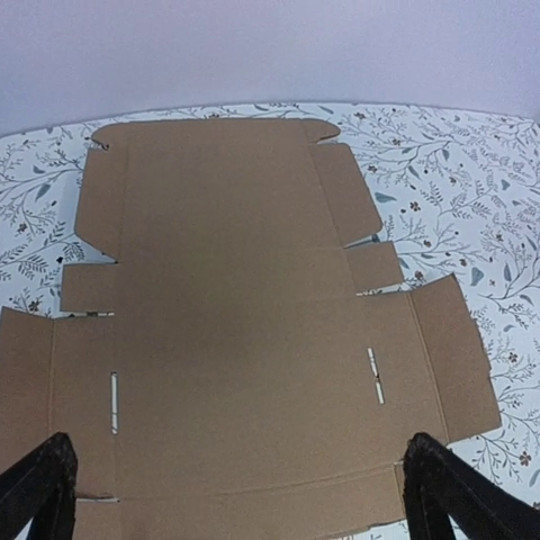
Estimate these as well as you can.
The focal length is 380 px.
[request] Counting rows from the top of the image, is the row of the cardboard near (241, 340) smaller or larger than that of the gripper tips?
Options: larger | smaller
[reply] smaller
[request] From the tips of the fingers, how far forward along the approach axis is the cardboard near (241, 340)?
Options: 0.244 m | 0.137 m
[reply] 0.244 m
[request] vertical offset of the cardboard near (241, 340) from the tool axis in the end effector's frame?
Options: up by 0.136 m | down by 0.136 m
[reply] down by 0.136 m
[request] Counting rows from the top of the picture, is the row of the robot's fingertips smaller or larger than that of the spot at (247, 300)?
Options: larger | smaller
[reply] larger
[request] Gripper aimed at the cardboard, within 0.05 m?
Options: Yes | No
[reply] No
